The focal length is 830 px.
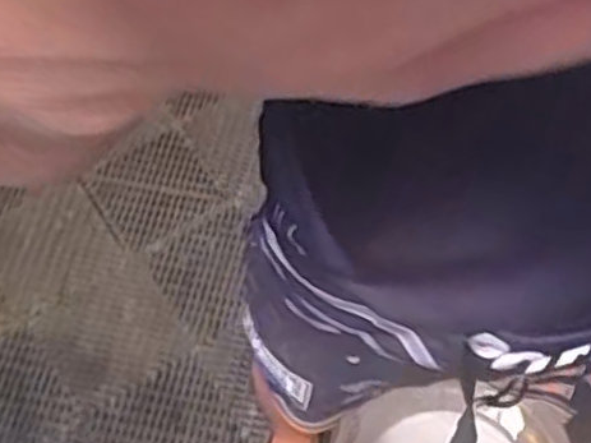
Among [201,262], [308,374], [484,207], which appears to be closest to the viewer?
[484,207]

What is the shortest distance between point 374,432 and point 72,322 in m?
0.553

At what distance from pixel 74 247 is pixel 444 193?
1187 millimetres

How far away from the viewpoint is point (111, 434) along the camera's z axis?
1.356 meters

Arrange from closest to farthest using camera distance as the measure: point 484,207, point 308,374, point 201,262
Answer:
point 484,207 → point 308,374 → point 201,262

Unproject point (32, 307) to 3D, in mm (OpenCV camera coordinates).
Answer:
(-436, 143, 1449)

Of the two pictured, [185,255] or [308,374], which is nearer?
[308,374]

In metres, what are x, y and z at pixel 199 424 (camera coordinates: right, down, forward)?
(-0.151, 0.326, 1.363)

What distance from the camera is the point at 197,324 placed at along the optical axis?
1.434m

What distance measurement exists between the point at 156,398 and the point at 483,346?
0.945 meters

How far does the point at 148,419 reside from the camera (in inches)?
53.94

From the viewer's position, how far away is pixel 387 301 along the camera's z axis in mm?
480

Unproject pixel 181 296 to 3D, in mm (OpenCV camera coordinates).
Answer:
(-191, 129, 1453)

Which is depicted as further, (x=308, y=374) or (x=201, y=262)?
(x=201, y=262)

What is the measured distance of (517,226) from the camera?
388 millimetres

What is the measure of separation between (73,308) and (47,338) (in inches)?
2.47

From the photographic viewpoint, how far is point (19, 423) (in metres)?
1.365

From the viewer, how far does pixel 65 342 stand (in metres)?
1.418

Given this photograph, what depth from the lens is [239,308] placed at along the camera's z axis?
1443mm

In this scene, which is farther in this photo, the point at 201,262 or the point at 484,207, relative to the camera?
the point at 201,262

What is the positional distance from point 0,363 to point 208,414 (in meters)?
0.351

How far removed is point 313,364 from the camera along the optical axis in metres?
0.669

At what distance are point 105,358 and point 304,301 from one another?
894mm
